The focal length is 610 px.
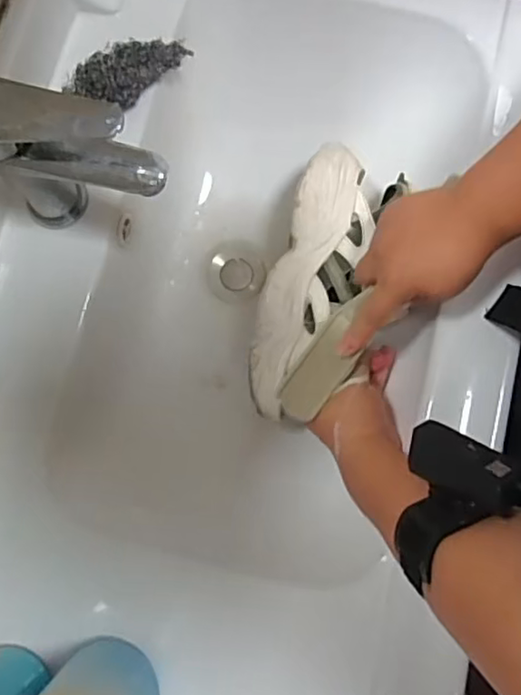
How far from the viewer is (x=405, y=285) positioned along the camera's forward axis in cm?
44.4

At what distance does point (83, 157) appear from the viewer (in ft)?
1.284

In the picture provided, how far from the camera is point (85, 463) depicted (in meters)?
0.507

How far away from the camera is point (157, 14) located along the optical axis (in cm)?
53.7

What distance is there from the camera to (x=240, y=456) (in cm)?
55.7

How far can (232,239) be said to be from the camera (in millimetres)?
625

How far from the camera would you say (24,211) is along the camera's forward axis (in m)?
0.498

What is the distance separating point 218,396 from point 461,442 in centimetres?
26.4

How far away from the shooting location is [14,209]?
494mm

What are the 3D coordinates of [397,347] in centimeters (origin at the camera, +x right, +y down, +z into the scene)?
(12.1, -0.5, 54.5)

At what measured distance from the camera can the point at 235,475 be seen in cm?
54.3

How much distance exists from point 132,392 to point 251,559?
17.7 centimetres

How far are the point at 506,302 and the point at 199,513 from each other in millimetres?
294

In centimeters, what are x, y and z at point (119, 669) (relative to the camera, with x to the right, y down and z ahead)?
(-9.6, 21.3, 42.6)

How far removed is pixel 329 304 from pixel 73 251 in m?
0.227

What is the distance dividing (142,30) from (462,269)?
370mm

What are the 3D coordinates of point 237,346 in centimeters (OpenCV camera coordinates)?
(-2.4, -0.6, 61.1)
